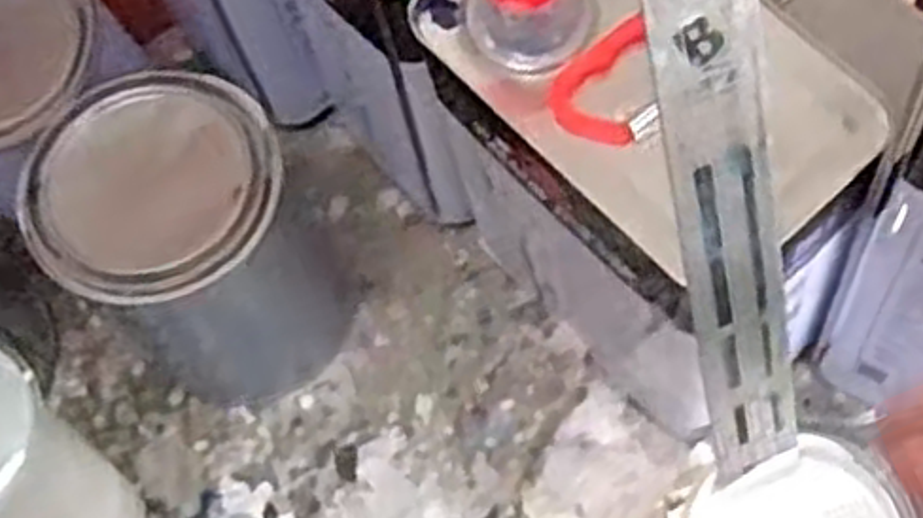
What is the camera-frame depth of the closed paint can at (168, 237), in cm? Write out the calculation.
Edge pixels: (65, 118), (343, 347)
Actual span across the line of sight ~ 16.5 cm
Span in the image = sqrt((343 - 65)**2 + (347 - 118)**2) = 360 px
Focal length ~ 1200 px
Depth = focal length * actual span / span in the image = 1200 * 16.5 / 360 = 55.0 cm
